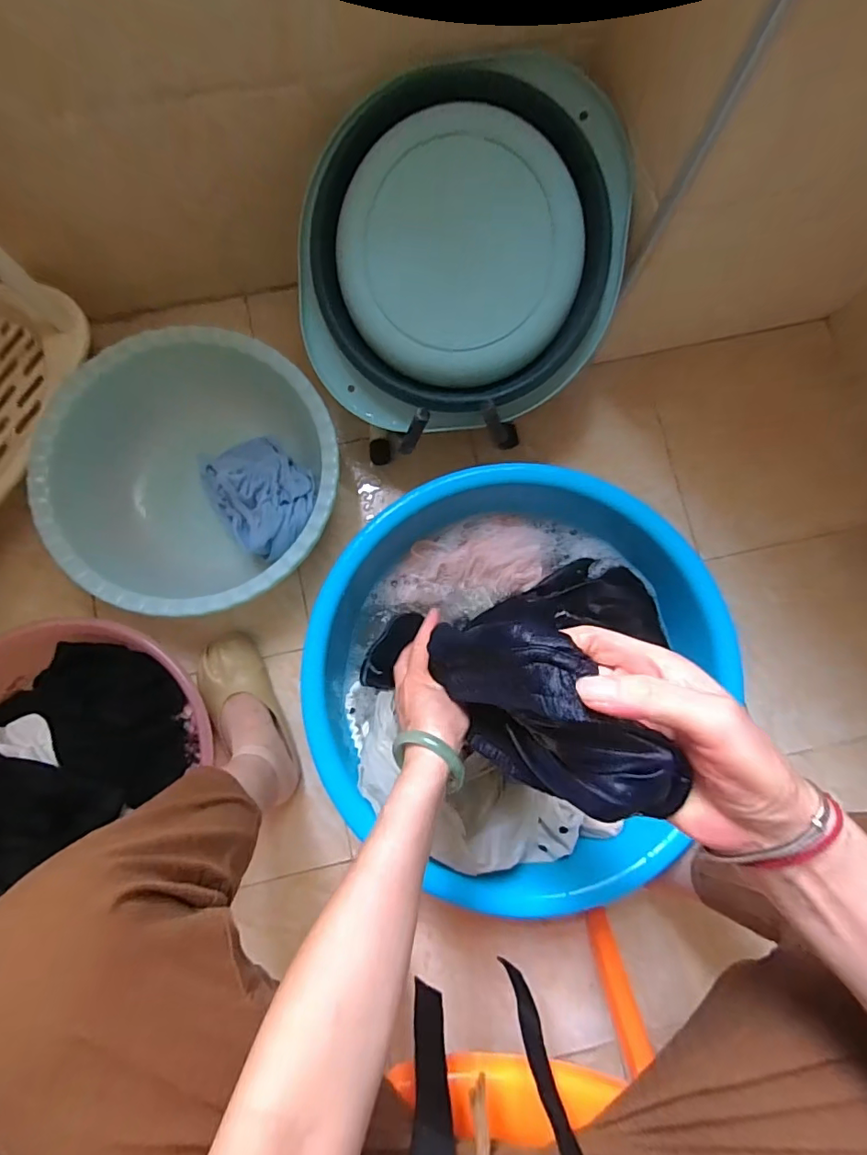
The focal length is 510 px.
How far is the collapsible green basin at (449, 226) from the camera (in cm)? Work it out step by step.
Edges: (508, 50), (506, 450)
True size: about 45.6 cm
Size in the image = sqrt((508 - 506)^2 + (450 - 50)^2) = 400 px
Depth = focal length * true size / size in the image = 510 * 45.6 / 400 = 58.1 cm
